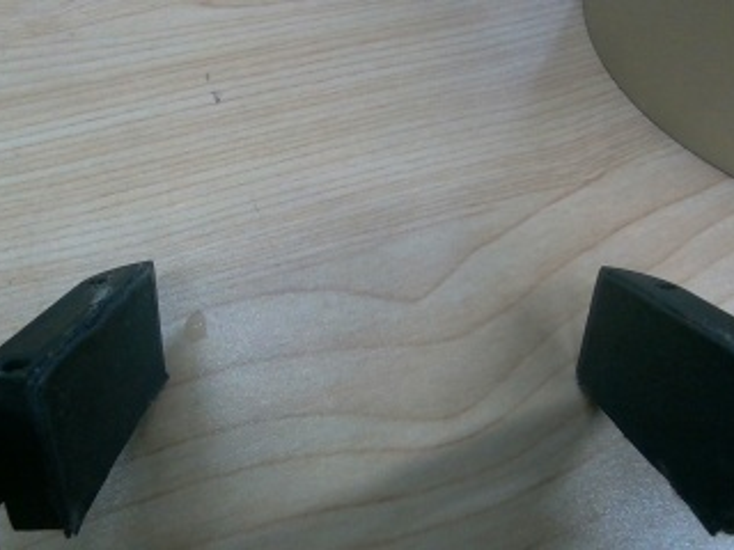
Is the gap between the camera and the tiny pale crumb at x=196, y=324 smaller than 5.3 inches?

yes

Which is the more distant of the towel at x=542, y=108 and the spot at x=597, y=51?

not visible

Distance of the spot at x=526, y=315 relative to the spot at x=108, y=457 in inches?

3.3

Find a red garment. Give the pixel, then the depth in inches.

not in frame

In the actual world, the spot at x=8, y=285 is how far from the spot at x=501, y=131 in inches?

4.9

